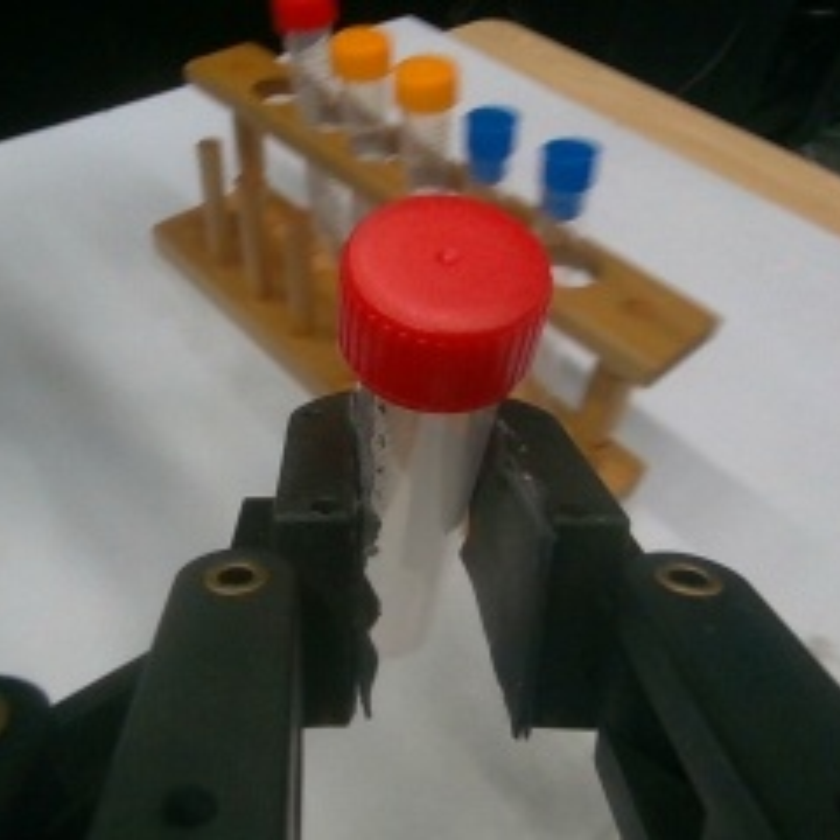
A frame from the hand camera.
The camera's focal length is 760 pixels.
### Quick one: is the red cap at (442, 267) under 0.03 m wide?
yes

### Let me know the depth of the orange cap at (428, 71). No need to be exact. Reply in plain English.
Looks like 0.24 m.

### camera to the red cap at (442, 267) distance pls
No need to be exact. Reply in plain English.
Close to 0.06 m.

